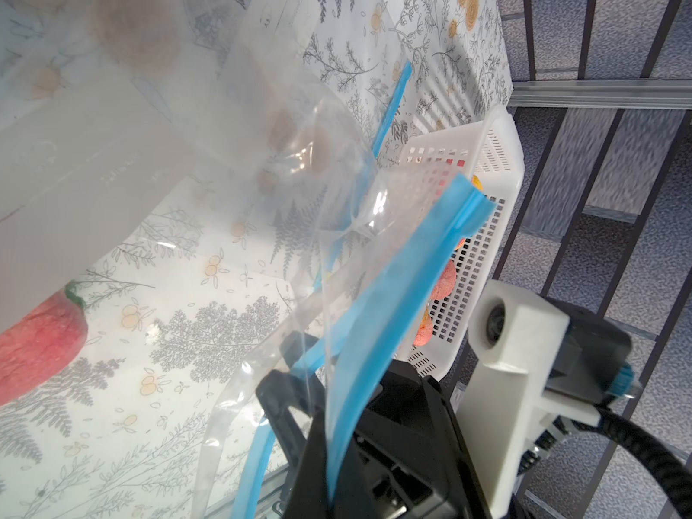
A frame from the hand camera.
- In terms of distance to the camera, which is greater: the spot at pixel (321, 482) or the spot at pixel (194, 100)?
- The spot at pixel (194, 100).
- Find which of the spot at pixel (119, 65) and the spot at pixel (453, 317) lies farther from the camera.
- The spot at pixel (453, 317).
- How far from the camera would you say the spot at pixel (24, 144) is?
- 126 millimeters.
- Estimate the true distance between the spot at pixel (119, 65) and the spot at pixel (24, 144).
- 58 millimeters.
